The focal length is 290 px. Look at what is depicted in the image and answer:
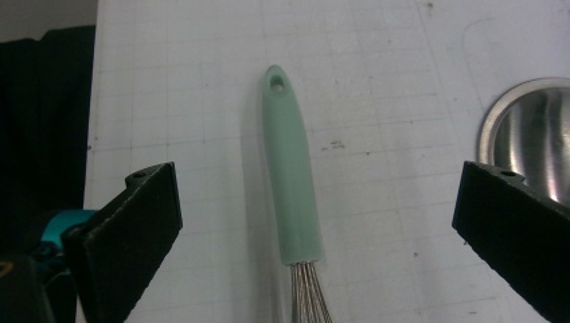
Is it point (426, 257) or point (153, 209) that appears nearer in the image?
point (153, 209)

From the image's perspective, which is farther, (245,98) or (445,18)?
(445,18)

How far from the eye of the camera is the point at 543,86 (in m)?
0.216

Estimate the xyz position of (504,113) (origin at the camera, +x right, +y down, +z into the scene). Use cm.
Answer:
(15.7, -3.4, 20.7)

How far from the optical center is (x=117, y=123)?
0.637ft

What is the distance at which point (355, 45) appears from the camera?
22.1cm

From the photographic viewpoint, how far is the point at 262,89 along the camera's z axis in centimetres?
19.0

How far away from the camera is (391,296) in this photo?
0.172 meters

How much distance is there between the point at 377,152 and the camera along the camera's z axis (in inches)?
7.78

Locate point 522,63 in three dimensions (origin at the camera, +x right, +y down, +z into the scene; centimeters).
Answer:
(18.4, -7.5, 22.5)

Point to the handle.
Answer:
[289, 167]

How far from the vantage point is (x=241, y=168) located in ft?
0.622

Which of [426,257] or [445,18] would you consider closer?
[426,257]

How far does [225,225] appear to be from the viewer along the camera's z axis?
0.179 m

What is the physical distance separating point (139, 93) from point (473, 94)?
241mm

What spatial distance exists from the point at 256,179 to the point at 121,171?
0.086 meters

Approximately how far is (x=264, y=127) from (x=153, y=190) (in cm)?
11.4

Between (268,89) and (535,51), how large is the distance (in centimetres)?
21.6
